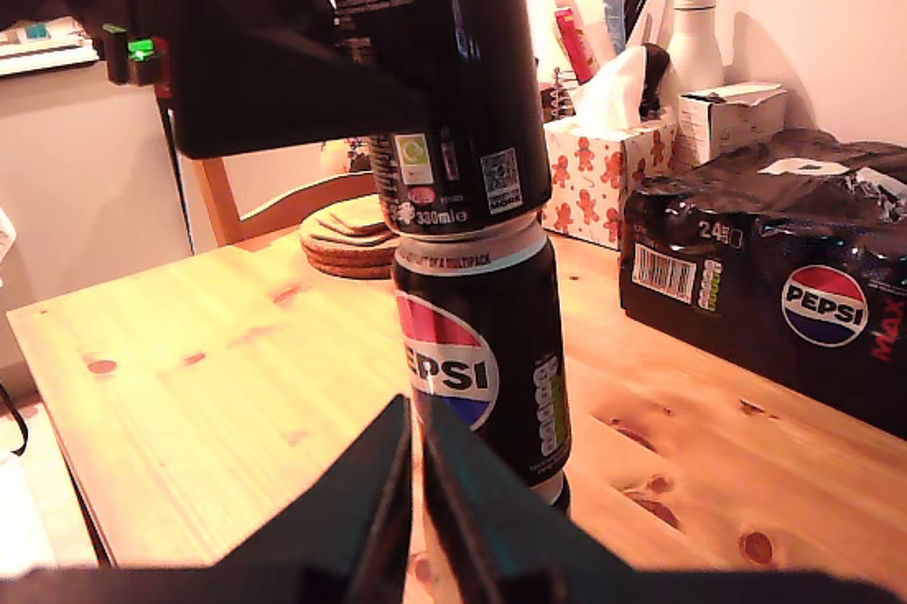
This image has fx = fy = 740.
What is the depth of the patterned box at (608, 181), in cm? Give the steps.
Real size ≈ 12.4 cm
Endpoints: (606, 245), (610, 132)
Apparent size = √((610 - 606)² + (245 - 132)²) = 113 px
Depth = focal length × real size / apparent size = 740 × 12.4 / 113 = 81.2 cm
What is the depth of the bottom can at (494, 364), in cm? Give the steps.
Real size ≈ 6.1 cm
Endpoints: (411, 375), (563, 356)
Apparent size = √((563 - 411)² + (375 - 356)²) = 153 px
Depth = focal length × real size / apparent size = 740 × 6.1 / 153 = 29.5 cm
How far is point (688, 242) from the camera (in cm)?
59.1
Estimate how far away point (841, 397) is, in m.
0.51
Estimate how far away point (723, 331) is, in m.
0.59
